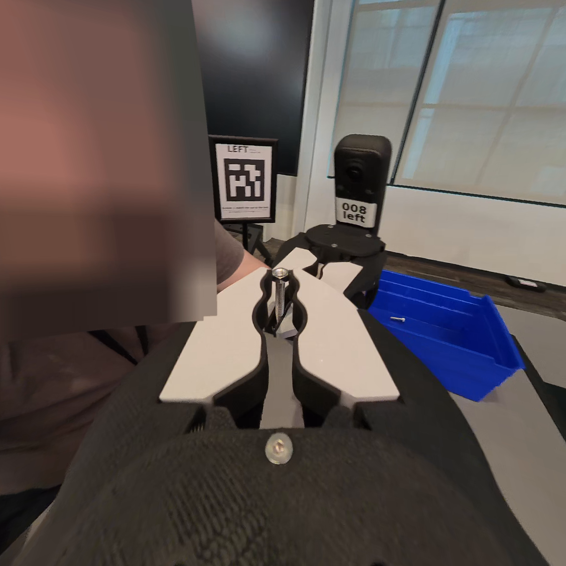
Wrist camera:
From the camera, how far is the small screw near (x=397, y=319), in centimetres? 55.2 centimetres
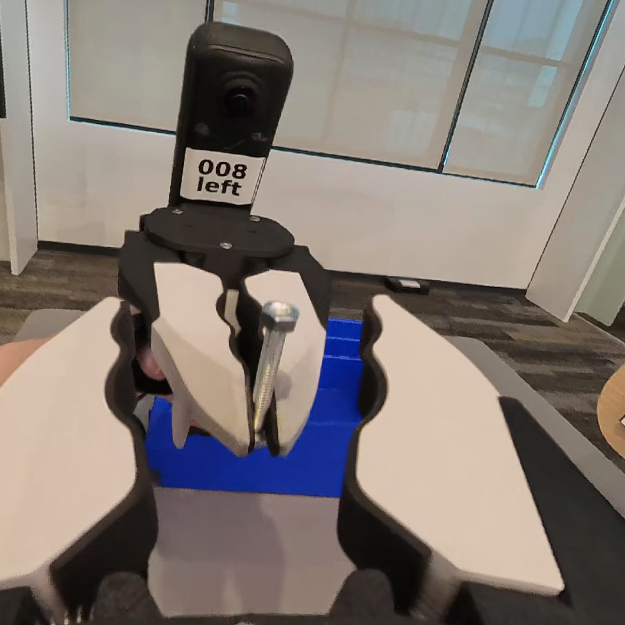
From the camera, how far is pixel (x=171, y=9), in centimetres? 245.6 centimetres
